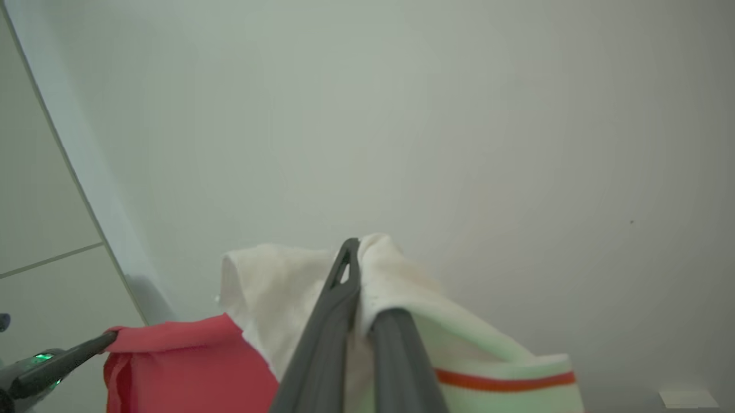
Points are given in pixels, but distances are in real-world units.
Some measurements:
| Euclidean distance the spot at pixel 641,81 to the spot at pixel 162,130 | 98 cm. |
| the spot at pixel 162,130/the spot at pixel 513,260 closer to camera | The spot at pixel 513,260. |
| the spot at pixel 418,70 range from camera | 52 cm. |
| the spot at pixel 623,57 z-depth | 41 cm. |
